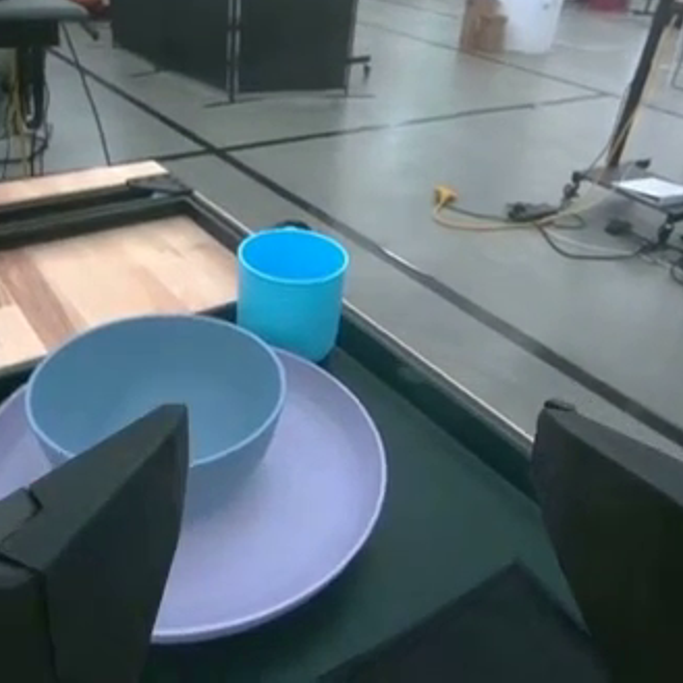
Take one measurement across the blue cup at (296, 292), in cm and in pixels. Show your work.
Actual size ≈ 7.9 cm
Edge pixels: (240, 284), (340, 300)
Size in the image = √((340 − 240)² + (300 − 284)²) = 101 px
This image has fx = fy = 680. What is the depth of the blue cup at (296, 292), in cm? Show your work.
Distance = focal length × actual size / size in the image = 680 × 7.9 / 101 = 53.2 cm
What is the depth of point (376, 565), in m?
0.400
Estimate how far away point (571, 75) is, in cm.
522.5
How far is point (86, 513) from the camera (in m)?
0.068
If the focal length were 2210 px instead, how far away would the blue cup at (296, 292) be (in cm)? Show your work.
Distance = focal length × actual size / size in the image = 2210 × 7.9 / 101 = 172.9 cm
